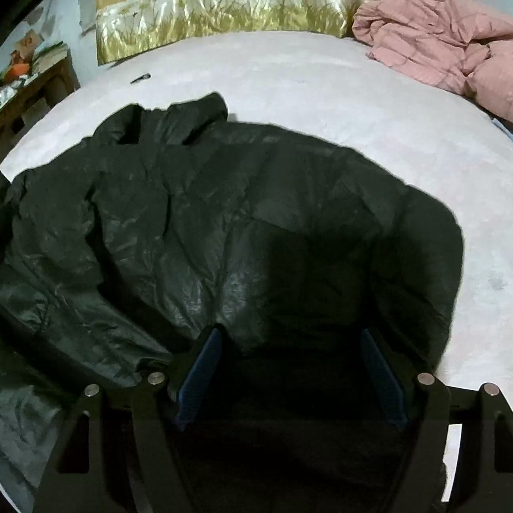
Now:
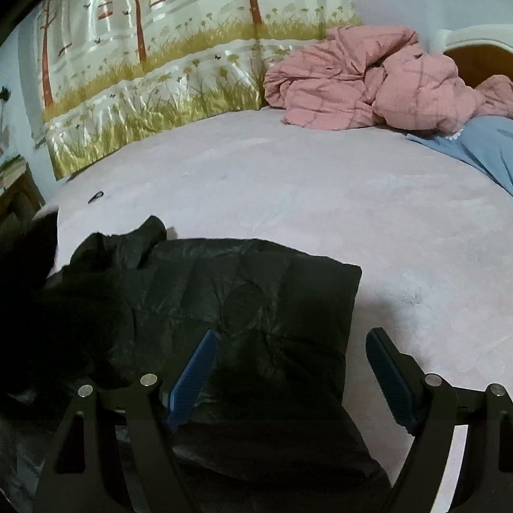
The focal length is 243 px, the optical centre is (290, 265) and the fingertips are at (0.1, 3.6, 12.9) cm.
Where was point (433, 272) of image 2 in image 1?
out of view
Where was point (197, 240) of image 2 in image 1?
[272, 129]
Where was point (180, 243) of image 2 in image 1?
[247, 127]
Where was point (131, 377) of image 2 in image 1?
[148, 291]
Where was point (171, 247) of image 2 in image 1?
[233, 130]
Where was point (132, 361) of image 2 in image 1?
[153, 268]
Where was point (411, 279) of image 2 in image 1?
[497, 261]
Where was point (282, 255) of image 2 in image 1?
[393, 178]
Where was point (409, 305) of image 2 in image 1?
[493, 288]
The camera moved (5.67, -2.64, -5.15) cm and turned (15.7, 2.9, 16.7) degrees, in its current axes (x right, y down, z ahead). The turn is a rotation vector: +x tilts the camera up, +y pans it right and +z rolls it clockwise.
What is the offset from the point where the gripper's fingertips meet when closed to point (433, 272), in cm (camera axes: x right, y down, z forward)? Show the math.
In image 1: out of view, so can't triangulate
Estimated depth ≈ 22.9 cm
Right of the camera ≈ 15.4 cm
Down from the camera ≈ 0.8 cm
Offset = (right, down, depth) − fingertips = (15.4, 0.8, 22.9) − (0.1, 3.6, 12.9) = (15.3, -2.8, 10.0) cm
Would the fingertips close on that exact spot? no
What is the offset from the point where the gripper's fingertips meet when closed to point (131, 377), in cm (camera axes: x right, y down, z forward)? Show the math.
In image 1: (148, 291)
Lens distortion: too large to triangulate
Estimated depth ≈ 16.5 cm
Right of the camera ≈ -14.0 cm
Down from the camera ≈ 9.9 cm
Offset = (right, down, depth) − fingertips = (-14.0, 9.9, 16.5) − (0.1, 3.6, 12.9) = (-14.1, 6.3, 3.6) cm
Would the fingertips close on that exact spot? no
